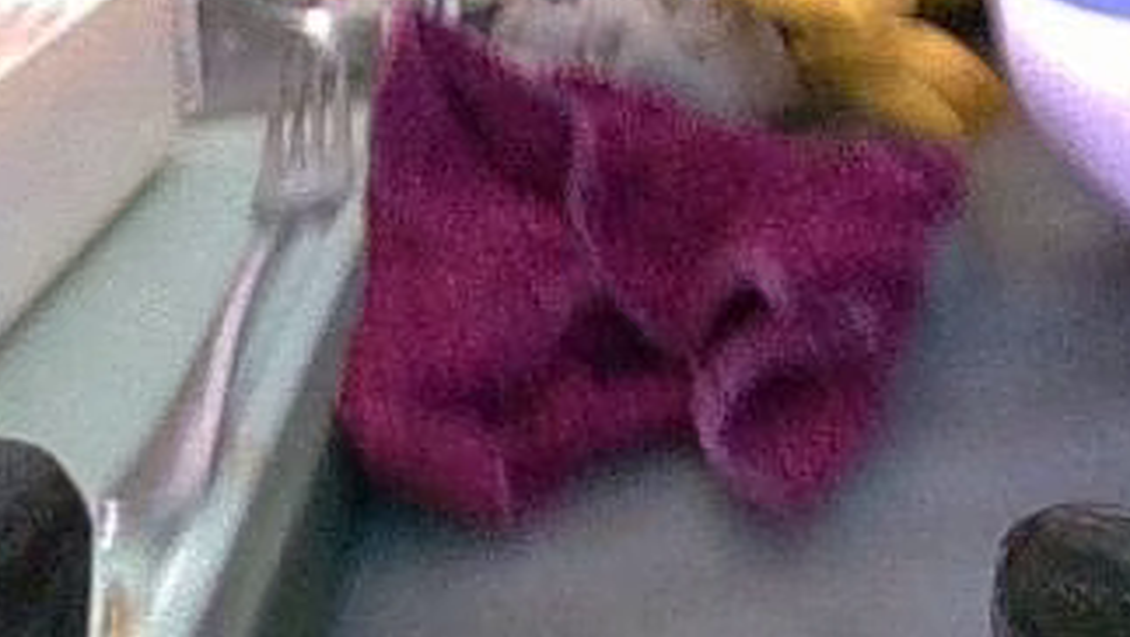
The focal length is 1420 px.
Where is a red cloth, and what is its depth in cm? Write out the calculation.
Pixel: (627, 274)
Edges: (367, 249), (886, 381)
Apparent size = √((886 − 367)² + (381 − 249)²) = 536 px
True size ≈ 10.4 cm
Distance from the camera = focal length × true size / apparent size = 1420 × 10.4 / 536 = 27.6 cm
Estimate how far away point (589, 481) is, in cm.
25.3
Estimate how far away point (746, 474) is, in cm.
23.6
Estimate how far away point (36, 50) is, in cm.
29.3
